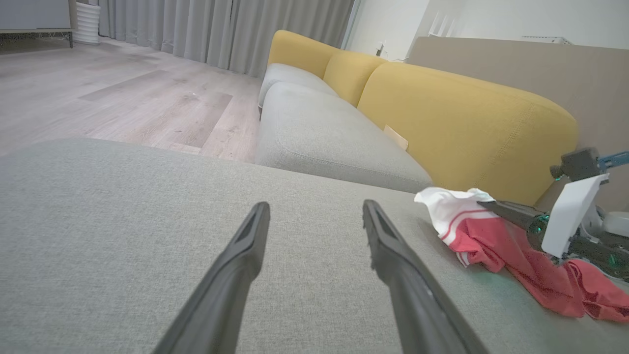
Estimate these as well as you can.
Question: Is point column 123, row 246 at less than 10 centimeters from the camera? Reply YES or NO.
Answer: NO

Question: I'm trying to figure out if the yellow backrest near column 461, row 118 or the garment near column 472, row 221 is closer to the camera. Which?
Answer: The garment

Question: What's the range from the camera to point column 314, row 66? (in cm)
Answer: 265.0 centimeters

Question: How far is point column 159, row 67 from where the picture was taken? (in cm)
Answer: 234.0 centimeters

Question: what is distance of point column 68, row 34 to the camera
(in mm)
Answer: 2104 millimeters

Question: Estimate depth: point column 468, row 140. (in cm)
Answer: 76.0 centimeters

